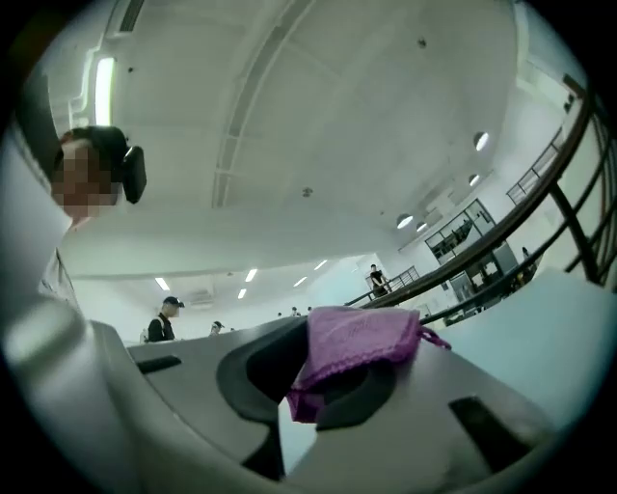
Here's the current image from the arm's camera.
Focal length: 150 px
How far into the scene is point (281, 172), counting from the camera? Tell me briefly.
Measured from the camera, point (281, 172) is 2.57 meters away.
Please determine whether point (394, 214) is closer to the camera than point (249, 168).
nope
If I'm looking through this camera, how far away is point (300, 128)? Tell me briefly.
In camera coordinates, point (300, 128) has a depth of 2.03 meters.
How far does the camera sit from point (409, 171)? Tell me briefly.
The camera is separated from point (409, 171) by 3.38 meters.
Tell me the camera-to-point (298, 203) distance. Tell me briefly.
The camera sees point (298, 203) at a depth of 3.34 meters.
